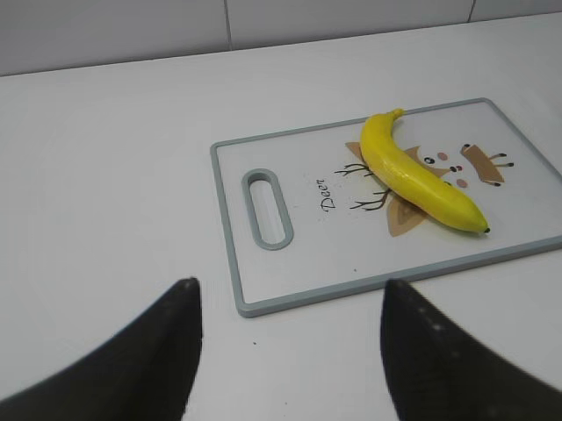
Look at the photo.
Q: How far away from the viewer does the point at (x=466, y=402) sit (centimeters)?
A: About 8.2 centimeters.
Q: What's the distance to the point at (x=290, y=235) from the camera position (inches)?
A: About 16.9 inches.
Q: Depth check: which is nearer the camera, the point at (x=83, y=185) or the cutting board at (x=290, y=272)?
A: The cutting board at (x=290, y=272).
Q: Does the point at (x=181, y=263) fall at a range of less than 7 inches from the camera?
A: No.
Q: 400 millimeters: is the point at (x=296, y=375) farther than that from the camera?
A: No.
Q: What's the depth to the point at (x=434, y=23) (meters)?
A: About 0.712 meters.
